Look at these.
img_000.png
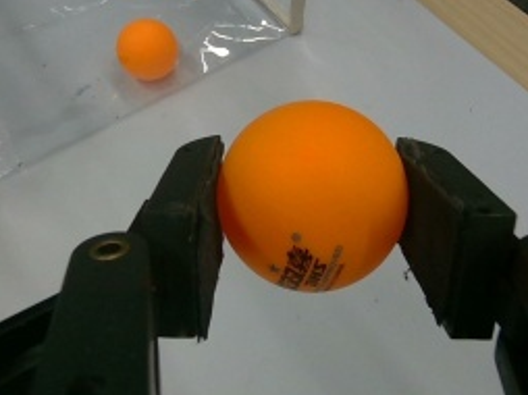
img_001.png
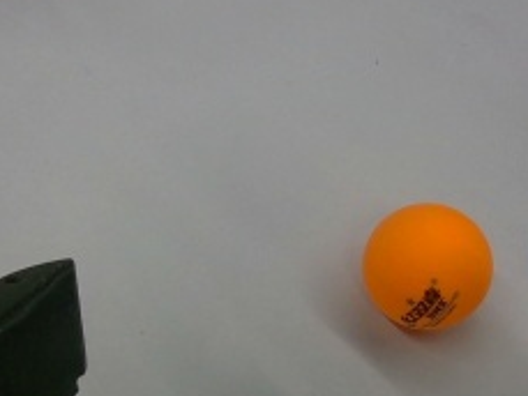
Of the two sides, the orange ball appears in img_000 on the left.
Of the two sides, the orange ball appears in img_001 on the right.
